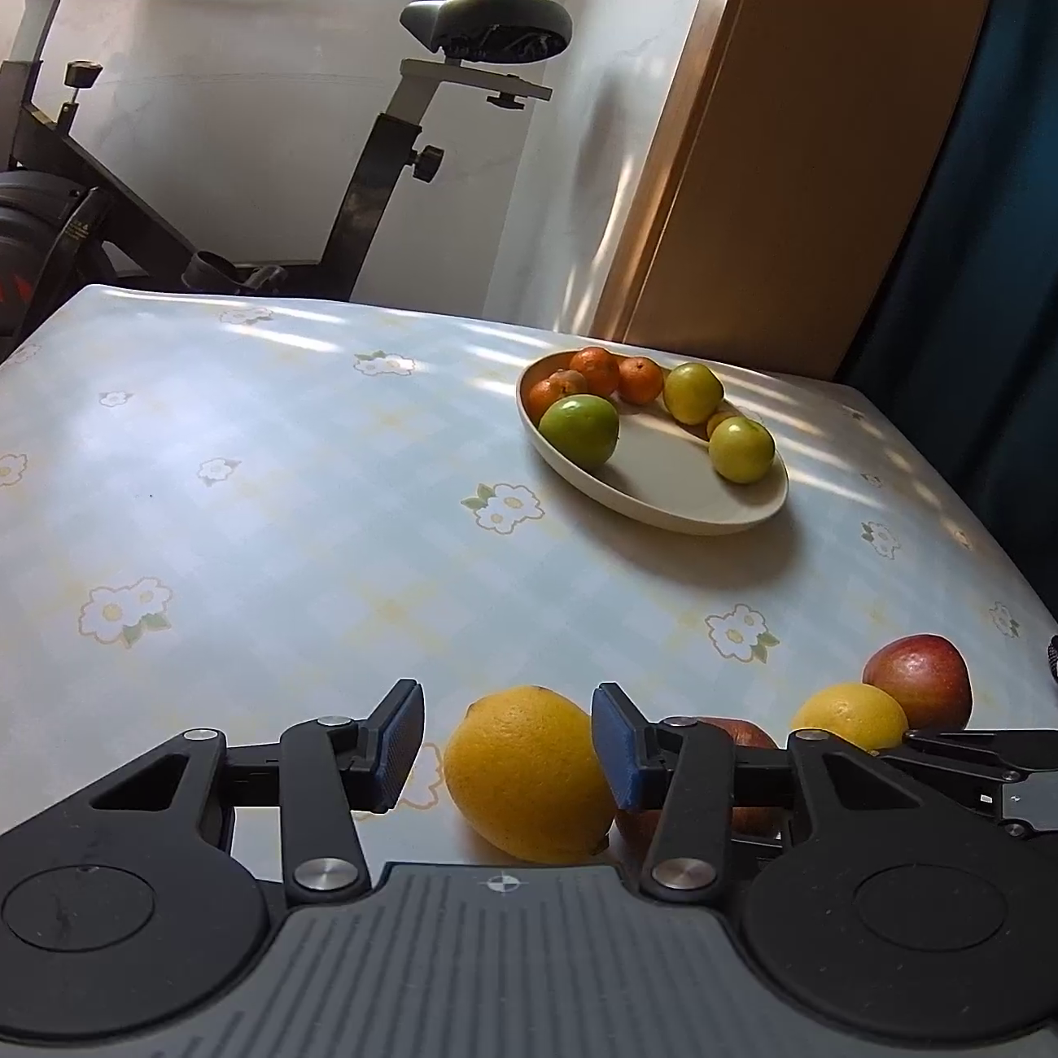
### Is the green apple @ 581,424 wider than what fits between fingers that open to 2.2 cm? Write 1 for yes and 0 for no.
1

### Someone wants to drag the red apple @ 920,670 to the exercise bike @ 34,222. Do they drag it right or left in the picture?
left

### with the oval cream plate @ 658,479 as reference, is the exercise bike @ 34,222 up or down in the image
up

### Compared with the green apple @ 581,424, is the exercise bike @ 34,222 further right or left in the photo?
left

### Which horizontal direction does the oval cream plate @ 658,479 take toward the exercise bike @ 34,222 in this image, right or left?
left

